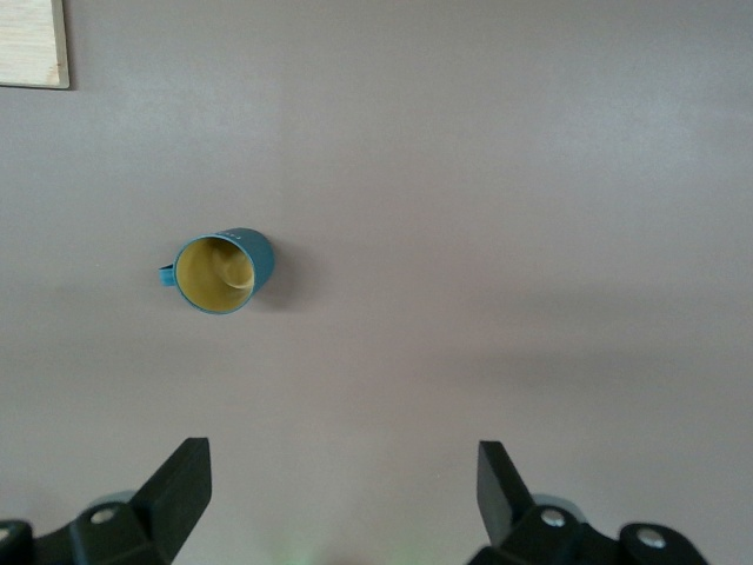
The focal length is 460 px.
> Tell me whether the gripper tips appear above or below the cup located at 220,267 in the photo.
below
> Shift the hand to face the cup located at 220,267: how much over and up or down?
176 mm left / 35 mm up
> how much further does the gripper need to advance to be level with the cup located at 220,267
389 mm
